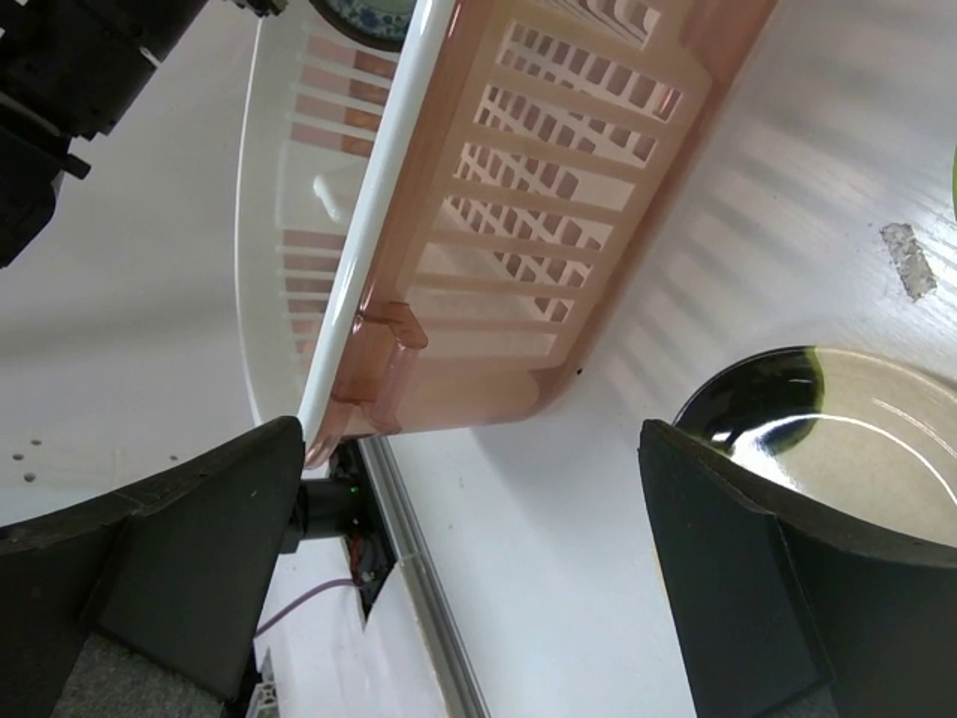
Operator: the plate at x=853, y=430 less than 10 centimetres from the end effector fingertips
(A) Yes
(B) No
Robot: (B) No
